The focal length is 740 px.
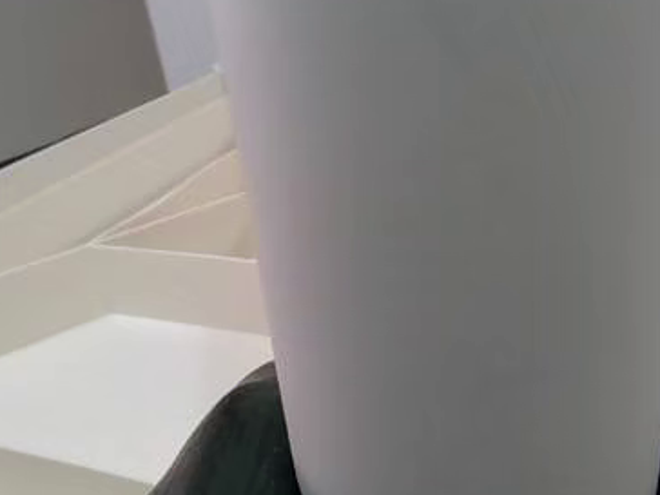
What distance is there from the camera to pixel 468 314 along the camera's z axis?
0.170 feet

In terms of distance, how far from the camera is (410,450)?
2.15 inches

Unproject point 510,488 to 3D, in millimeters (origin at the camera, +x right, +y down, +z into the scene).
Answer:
(14, 19, 54)

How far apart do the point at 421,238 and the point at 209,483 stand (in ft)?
0.097

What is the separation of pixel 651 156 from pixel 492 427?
0.076 ft

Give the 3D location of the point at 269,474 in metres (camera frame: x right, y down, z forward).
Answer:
(-0.005, 0.020, 0.063)

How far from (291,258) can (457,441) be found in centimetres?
1.9

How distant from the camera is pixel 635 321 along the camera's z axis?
2.10 inches

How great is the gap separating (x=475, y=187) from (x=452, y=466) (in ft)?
0.069

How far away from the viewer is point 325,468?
0.197 feet

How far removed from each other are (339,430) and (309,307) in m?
0.010

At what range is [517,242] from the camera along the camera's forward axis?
0.051 metres

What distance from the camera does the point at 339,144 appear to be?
0.175 ft

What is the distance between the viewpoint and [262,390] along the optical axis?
0.073 meters

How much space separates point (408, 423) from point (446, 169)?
0.062 feet

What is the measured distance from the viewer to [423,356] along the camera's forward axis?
0.173 ft

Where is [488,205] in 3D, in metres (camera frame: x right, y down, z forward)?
(0.011, -0.003, 0.051)

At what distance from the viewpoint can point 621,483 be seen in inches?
2.21
